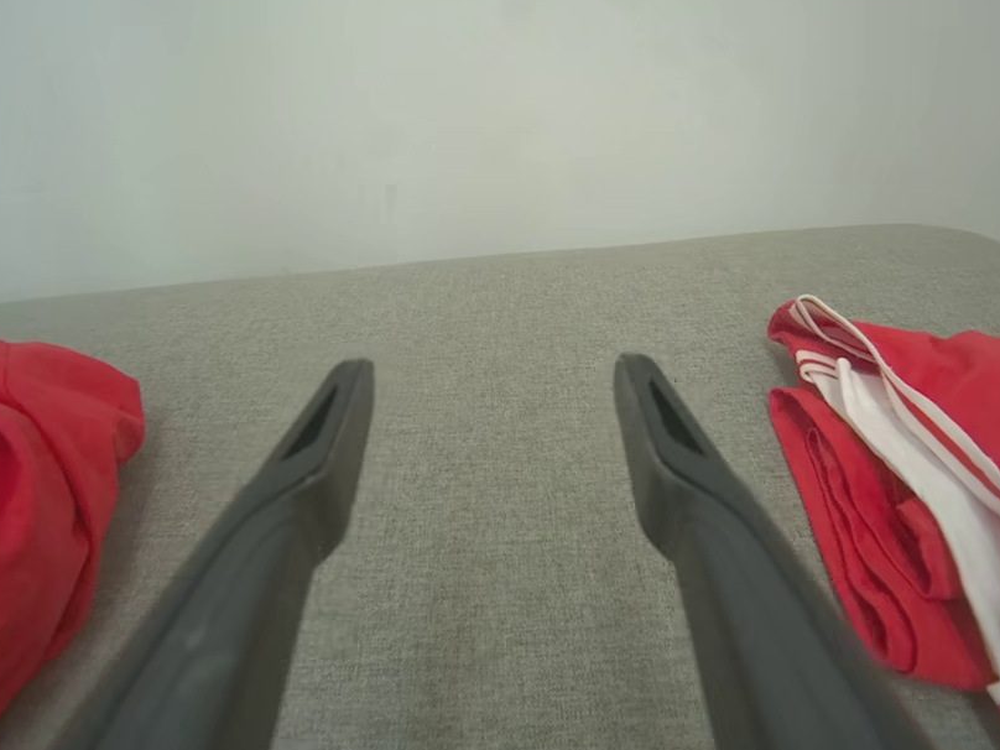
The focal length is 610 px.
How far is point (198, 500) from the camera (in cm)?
22.5
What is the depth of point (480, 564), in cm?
19.6
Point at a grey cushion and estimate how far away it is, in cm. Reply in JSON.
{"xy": [496, 645], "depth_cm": 17.4}
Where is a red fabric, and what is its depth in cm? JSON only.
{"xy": [876, 531], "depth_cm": 18.6}
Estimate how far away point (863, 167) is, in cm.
53.5
